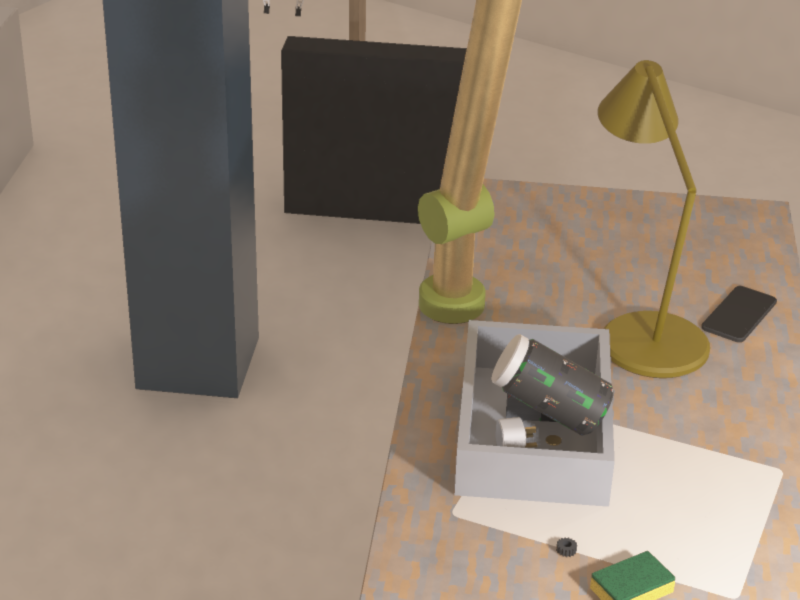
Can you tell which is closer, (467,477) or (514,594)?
(514,594)

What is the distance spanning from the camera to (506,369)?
204.3cm

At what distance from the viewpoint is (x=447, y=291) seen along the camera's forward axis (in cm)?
238.4

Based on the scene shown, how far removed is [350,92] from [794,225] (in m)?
1.31

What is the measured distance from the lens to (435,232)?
7.634 ft

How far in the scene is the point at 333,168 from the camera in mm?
4341

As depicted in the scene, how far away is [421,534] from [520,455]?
16.1cm

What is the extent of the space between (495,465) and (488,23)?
58.0 centimetres

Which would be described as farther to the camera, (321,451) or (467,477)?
(321,451)

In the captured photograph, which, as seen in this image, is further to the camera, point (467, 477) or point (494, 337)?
point (494, 337)

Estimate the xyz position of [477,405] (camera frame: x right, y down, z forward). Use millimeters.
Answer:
(109, 148, 2218)

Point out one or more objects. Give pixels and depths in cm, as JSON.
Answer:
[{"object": "sponge", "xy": [633, 579], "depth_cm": 189.6}, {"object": "jar", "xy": [553, 385], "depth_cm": 204.5}]

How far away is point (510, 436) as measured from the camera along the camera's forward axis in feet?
6.89

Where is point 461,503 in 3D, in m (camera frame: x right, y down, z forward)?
(0.079, 0.263, 2.045)

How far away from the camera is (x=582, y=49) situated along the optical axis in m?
5.37

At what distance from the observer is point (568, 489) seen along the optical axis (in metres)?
2.04

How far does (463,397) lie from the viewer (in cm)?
211.2

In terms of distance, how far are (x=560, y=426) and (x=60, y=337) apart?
202.2 cm
